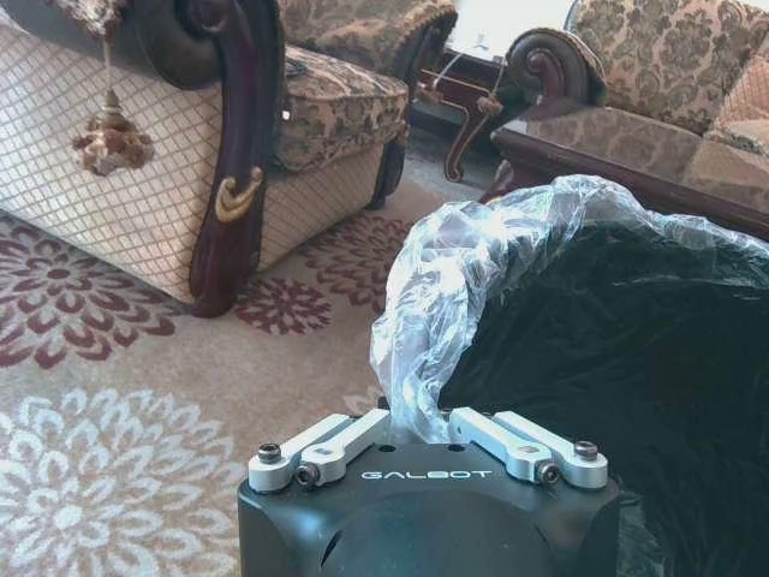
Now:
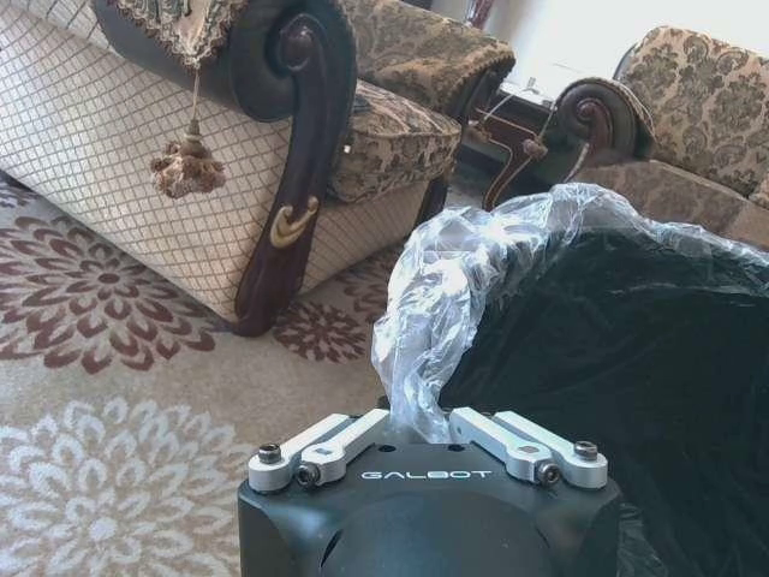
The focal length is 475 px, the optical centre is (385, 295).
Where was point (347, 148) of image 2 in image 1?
[286, 114]
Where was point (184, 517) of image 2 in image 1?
[152, 497]
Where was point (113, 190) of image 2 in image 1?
[49, 181]
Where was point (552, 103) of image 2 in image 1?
[502, 59]
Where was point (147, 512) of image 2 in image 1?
[113, 496]
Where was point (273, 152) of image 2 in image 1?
[206, 122]
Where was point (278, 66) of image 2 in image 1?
[194, 28]
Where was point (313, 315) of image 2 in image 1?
[275, 291]
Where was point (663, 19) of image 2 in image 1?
out of view
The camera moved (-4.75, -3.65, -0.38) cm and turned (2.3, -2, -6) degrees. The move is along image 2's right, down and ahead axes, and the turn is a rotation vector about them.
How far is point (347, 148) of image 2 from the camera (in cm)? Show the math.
Match in image 1: (286, 114)
Lens distortion: small
Without the rotation = (286, 114) rotated by (-2.3, 2, 6) degrees = (322, 128)
Shift in x = 322 - 347 = -25 px
Pixels from centre = 322 - 385 = -63 px
Depth = (focal length * move right - pixels from centre * move ahead) / shift = (475 * (-4.75) - (-63) * (-0.38)) / (-25) = (-2256.25 - 23.94) / (-25) = -2280.19 / (-25) = 91.2 cm
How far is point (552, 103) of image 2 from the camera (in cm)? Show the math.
Match in image 1: (502, 59)
Lens distortion: small
Without the rotation = (502, 59) rotated by (-2.3, 2, 6) degrees = (540, 94)
Shift in x = 540 - 552 = -12 px
Pixels from centre = 540 - 385 = 155 px
Depth = (focal length * move right - pixels from centre * move ahead) / shift = (475 * (-4.75) - 155 * (-0.38)) / (-12) = (-2256.25 - (-58.9)) / (-12) = -2197.35 / (-12) = 183.1 cm
